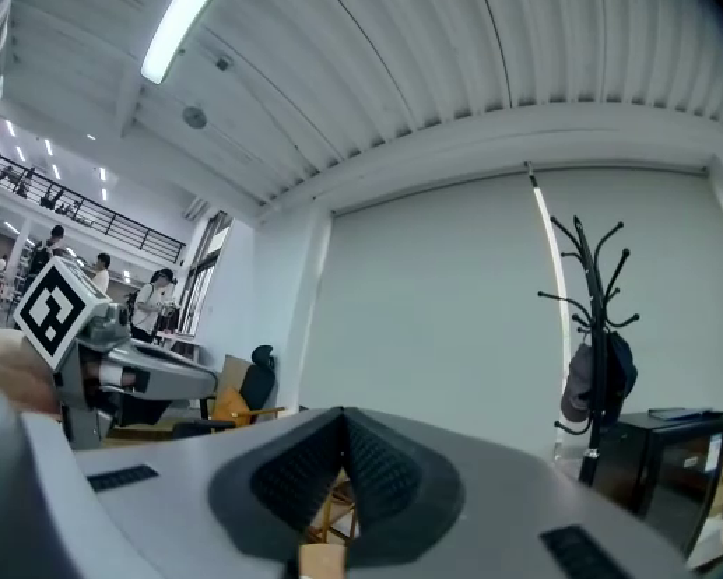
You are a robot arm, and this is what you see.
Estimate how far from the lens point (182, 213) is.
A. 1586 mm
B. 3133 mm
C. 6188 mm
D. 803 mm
C.
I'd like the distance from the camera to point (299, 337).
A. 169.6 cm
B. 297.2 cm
A.
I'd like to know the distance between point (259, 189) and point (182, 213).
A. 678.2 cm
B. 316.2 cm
A.
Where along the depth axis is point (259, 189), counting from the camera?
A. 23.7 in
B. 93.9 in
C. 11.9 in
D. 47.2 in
B.
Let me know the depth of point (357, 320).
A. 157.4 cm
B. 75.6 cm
A.
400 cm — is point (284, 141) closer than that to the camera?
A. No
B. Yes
B.
